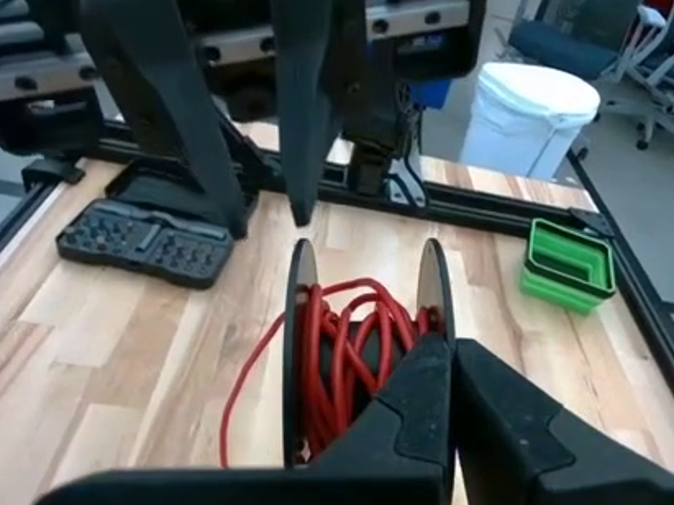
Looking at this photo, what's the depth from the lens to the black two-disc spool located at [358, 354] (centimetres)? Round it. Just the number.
12

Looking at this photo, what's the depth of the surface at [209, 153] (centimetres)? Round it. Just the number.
15

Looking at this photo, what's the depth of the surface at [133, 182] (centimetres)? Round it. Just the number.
67

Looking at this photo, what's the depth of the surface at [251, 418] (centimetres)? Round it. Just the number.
46

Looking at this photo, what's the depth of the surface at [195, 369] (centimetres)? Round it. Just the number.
49

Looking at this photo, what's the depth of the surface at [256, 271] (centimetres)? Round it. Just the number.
60

